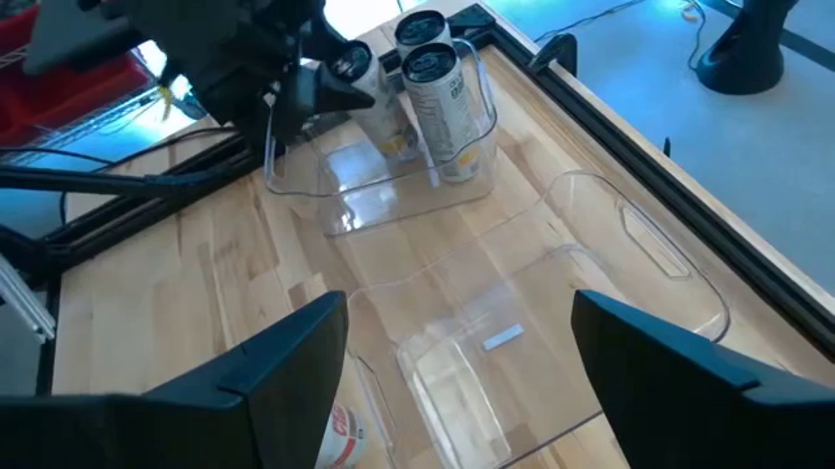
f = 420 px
Please find the distance between the white can at (422,28) and the gripper's fingertips. No need to be exact.
39cm.
